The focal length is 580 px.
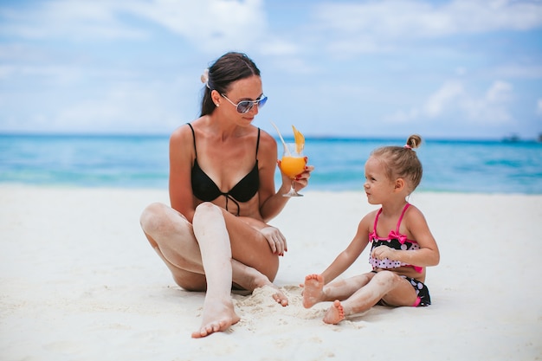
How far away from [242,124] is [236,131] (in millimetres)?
291

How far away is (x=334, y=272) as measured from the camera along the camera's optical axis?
11.4ft

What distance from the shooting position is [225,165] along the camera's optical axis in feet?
12.7

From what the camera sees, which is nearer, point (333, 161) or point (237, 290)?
point (237, 290)

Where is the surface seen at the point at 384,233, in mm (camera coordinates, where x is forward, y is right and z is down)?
(3439, 680, 316)

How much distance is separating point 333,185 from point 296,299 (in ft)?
37.0

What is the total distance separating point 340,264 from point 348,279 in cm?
10

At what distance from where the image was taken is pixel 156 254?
5562 millimetres

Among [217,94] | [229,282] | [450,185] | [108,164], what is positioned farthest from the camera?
[108,164]

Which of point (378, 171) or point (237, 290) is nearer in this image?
point (378, 171)

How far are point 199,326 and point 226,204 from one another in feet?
3.38

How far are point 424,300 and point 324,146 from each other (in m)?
29.7

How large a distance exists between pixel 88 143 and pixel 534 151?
1058 inches

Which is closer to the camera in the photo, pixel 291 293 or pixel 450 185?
pixel 291 293

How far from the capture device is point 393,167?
3.33 meters

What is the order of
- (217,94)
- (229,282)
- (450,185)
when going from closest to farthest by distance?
1. (229,282)
2. (217,94)
3. (450,185)

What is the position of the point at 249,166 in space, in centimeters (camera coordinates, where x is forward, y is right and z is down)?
(393, -14, -9)

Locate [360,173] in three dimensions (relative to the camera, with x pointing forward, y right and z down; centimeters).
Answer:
(1744, 272, -21)

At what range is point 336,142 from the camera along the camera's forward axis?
41.9 metres

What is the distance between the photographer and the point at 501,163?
20.8 meters

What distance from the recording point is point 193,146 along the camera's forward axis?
3.81 meters

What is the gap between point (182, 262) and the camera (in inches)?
141

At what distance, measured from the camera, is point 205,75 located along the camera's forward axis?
384 cm
